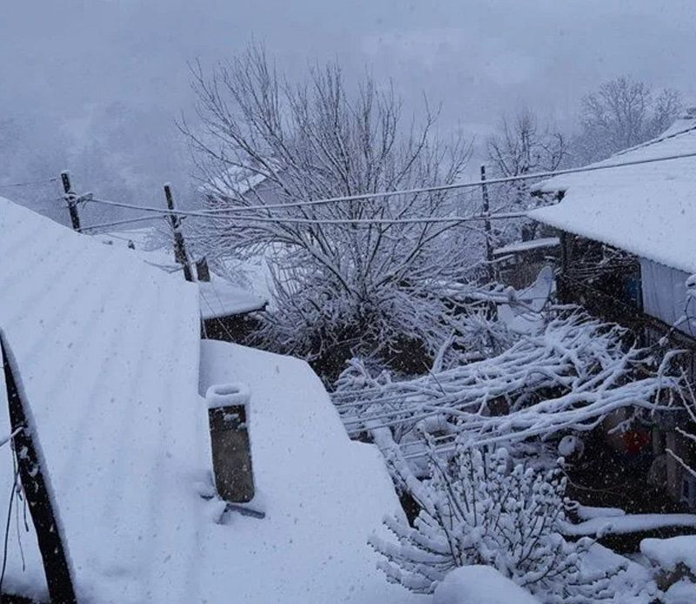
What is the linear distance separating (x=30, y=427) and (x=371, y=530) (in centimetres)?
304

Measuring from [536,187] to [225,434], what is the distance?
37.5 ft

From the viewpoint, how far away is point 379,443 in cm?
970

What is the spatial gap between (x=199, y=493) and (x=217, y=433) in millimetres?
440

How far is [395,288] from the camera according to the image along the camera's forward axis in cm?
1519

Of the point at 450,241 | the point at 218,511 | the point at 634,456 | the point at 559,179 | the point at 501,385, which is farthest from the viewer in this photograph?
the point at 450,241

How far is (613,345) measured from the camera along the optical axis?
1110 centimetres

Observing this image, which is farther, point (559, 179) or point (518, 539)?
point (559, 179)

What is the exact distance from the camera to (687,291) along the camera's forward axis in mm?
7688

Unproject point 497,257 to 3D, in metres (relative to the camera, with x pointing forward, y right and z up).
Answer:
(27.91, 6.28, 1.89)

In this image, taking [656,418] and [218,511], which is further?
[656,418]

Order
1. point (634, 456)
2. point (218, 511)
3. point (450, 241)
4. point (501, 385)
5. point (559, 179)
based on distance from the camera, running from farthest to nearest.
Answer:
1. point (450, 241)
2. point (559, 179)
3. point (634, 456)
4. point (501, 385)
5. point (218, 511)

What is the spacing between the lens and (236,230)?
15.6 meters

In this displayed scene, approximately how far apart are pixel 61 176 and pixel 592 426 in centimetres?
919

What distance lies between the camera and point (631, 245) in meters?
8.97

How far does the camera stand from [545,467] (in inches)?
487

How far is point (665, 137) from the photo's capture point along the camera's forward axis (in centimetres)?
1416

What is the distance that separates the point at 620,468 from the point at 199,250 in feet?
35.7

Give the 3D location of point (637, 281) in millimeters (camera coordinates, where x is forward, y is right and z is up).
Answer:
(11852, 5175, 366)

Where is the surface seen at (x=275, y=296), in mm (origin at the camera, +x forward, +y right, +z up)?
(16016, -1756, 137)

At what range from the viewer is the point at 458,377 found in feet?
33.3

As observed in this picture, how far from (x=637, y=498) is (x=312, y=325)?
7.47 m
